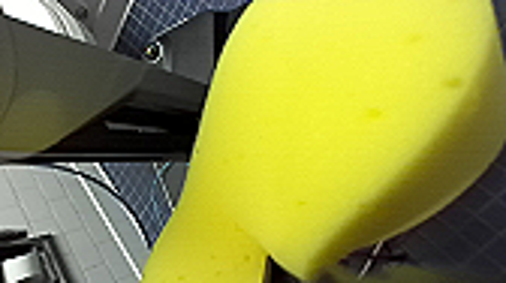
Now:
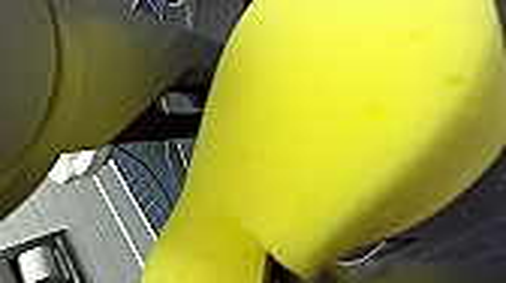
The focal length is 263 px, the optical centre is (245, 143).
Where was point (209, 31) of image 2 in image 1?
[187, 72]
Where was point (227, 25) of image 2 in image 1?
[201, 63]
